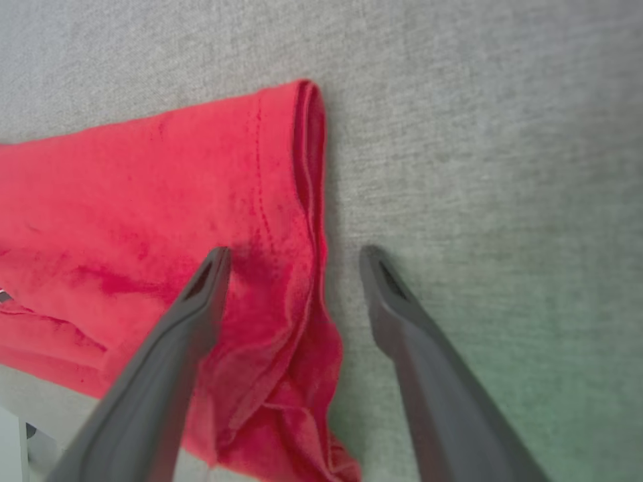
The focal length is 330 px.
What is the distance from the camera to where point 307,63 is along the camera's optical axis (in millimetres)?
102

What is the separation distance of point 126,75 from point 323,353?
0.142 meters

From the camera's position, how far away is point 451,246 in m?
0.091

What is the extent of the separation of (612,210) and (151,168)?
0.465 feet

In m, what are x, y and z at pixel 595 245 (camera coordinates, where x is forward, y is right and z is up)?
(0.079, 0.063, -0.001)

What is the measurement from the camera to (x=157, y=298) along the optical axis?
128 millimetres

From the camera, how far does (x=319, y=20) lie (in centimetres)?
10.0

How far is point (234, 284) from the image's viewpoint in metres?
0.113

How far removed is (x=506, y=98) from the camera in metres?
0.083

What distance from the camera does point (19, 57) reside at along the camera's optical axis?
7.02 inches

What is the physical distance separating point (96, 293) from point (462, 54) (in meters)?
0.166

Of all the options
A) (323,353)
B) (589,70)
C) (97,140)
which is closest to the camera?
(589,70)

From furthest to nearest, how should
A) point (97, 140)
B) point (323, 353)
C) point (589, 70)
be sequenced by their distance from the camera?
point (97, 140), point (323, 353), point (589, 70)

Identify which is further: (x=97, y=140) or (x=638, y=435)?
(x=97, y=140)

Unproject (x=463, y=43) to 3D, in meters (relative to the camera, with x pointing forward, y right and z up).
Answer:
(0.086, 0.037, 0.051)

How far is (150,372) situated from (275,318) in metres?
0.049

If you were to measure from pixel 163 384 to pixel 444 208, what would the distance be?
7.9 centimetres

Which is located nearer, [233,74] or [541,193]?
[541,193]

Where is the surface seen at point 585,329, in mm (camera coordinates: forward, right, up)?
(81, 62, -21)

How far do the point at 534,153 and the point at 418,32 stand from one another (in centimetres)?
4.4

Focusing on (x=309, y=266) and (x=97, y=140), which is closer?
(x=309, y=266)

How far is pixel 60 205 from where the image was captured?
0.153 m

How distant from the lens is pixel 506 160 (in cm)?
8.4
